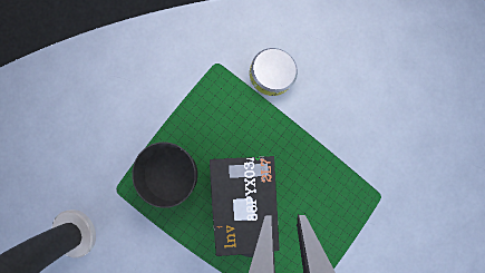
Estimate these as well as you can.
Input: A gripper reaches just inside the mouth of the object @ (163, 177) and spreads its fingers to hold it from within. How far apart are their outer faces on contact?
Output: 0.096 m
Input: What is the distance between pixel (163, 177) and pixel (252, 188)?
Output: 0.246 m
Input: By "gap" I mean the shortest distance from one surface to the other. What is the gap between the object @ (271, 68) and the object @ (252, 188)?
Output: 0.125 m
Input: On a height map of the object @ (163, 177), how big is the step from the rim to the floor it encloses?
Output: 0.072 m
